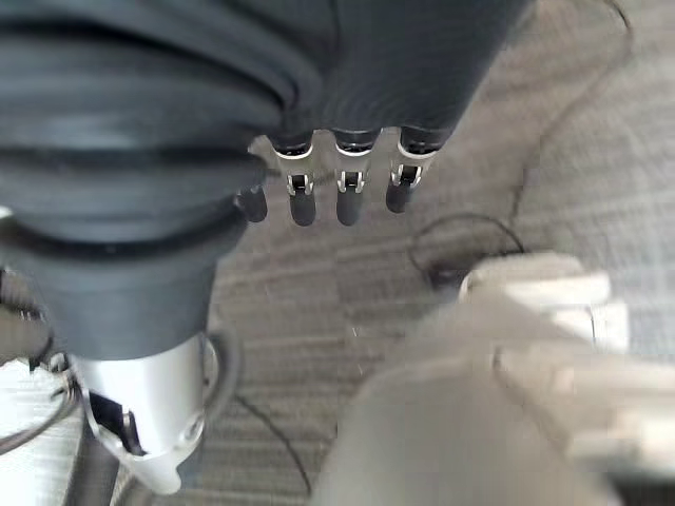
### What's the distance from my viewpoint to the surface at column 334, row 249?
23.9 inches.

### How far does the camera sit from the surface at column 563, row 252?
19.3 inches.

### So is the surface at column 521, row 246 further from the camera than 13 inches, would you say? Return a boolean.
True

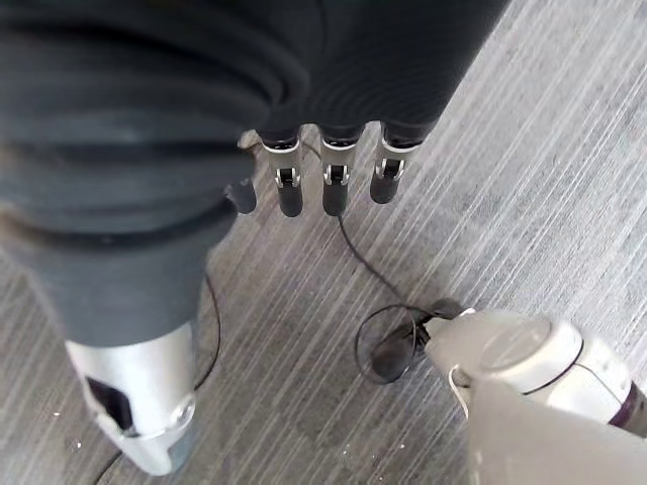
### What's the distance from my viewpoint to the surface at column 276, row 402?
22.3 inches.

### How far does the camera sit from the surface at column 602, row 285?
19.4 inches.

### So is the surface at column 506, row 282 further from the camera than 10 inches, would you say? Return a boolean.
True

